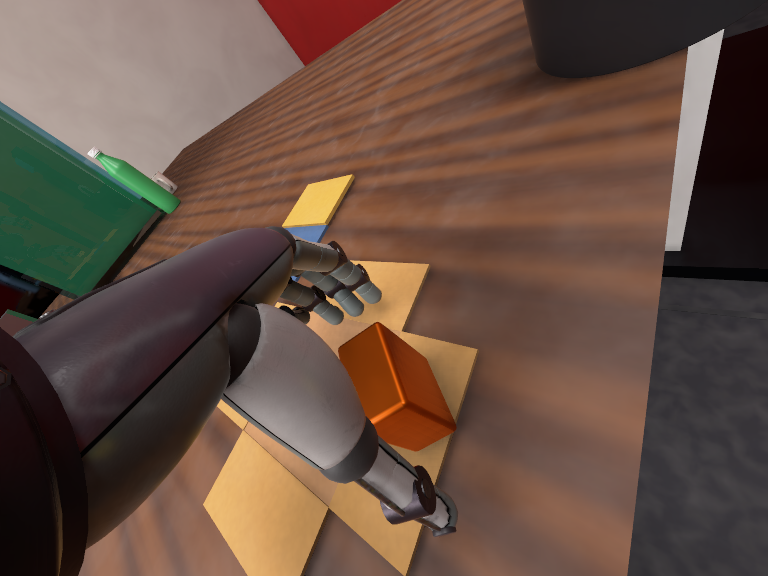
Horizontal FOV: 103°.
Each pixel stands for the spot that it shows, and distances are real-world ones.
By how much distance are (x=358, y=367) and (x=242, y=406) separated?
79 millimetres

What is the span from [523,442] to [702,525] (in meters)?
0.865

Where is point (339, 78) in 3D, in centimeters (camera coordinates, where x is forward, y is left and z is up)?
(71.6, 10.4, 49.0)

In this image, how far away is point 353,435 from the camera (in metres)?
0.095

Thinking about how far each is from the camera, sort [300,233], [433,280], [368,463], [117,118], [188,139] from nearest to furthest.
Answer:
[368,463] → [433,280] → [300,233] → [117,118] → [188,139]

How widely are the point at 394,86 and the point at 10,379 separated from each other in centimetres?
57.5

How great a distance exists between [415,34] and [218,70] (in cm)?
292.7

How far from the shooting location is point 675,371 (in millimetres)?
777

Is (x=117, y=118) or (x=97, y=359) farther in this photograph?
(x=117, y=118)

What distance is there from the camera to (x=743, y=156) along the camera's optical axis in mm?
887

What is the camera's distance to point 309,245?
14.4 centimetres

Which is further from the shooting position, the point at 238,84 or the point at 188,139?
the point at 238,84

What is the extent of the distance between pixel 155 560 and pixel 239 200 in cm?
58.8

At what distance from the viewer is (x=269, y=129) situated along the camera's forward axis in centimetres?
84.9

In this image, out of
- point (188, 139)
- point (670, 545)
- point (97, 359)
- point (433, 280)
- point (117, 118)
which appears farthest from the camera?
point (188, 139)

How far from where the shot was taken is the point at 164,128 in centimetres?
241.1

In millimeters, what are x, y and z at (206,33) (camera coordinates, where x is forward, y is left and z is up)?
(2564, 1489, 2135)

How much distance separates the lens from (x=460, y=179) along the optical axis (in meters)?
0.286

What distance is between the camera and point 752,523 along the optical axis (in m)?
0.602

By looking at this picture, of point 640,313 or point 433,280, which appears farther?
point 433,280

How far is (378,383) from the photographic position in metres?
0.142

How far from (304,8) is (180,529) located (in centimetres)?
371.0

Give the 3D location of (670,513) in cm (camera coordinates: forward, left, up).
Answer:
(66.4, -62.3, -49.0)
